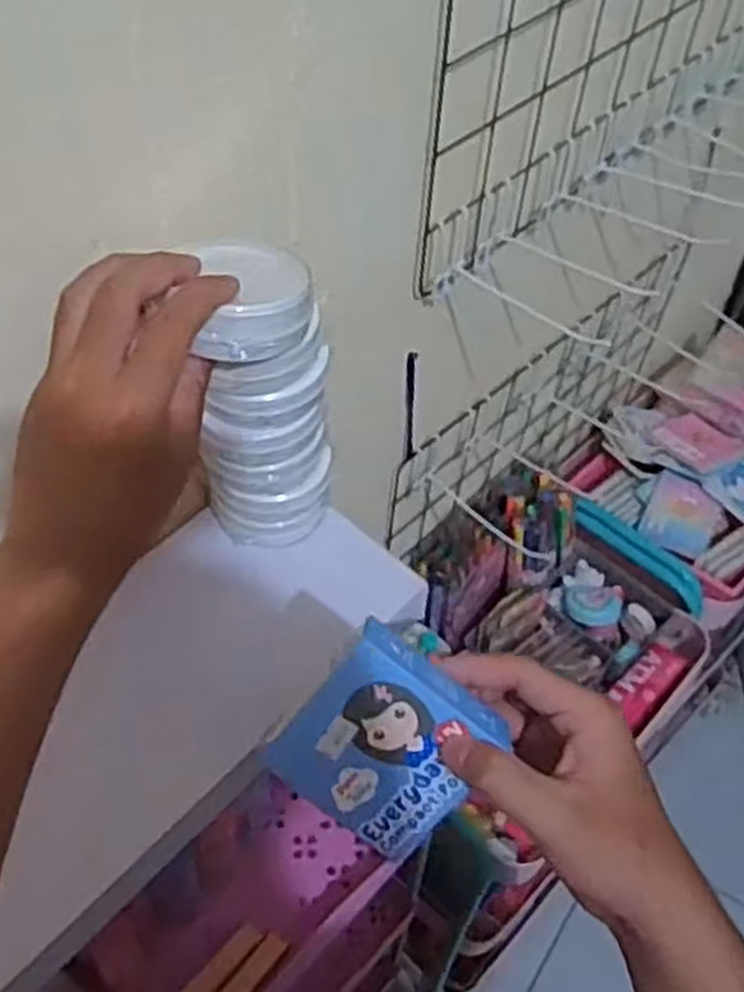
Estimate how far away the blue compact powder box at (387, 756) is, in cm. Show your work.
Opposite edges: (317, 687), (462, 805)
True span ≈ 8.7 cm
Span in the image = √((462 − 317)² + (805 − 687)²) = 187 px
Focal length ≈ 920 px
Depth = focal length × true span / span in the image = 920 × 8.7 / 187 = 42.8 cm
